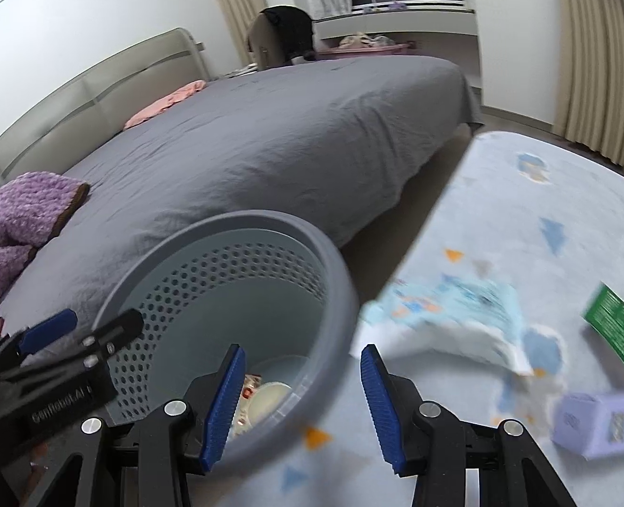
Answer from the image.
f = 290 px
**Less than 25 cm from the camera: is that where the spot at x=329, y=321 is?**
yes

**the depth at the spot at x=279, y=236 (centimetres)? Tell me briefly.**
Estimated at 29.3 cm.

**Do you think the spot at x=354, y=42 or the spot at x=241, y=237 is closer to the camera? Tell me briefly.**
That would be the spot at x=241, y=237.

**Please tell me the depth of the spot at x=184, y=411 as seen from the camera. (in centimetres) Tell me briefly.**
Maybe 6.8 cm.

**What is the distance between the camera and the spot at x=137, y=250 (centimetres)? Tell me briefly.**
34.2 cm or so.

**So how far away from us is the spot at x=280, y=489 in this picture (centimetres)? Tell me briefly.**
Close to 12.5 cm.

